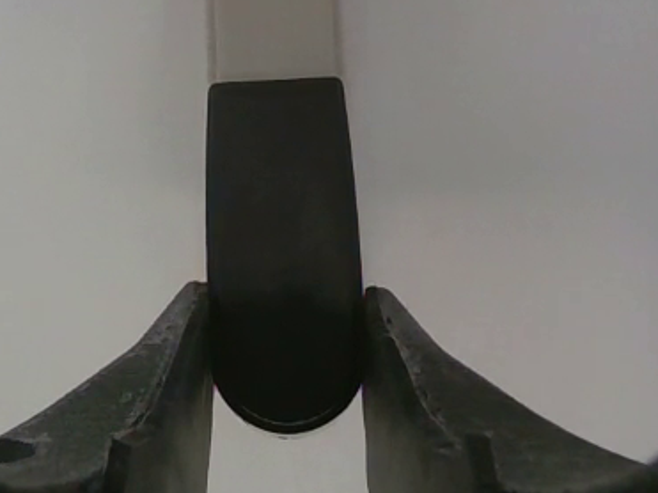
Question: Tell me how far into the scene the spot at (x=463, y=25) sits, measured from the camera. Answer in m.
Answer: 0.208

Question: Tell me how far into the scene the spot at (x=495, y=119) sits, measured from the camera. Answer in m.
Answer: 0.210

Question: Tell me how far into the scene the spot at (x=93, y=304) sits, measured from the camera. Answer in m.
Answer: 0.195

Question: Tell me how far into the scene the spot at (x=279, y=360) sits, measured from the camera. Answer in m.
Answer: 0.129

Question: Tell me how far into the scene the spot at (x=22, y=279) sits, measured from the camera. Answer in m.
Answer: 0.192

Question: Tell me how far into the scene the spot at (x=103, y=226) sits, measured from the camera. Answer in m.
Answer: 0.195

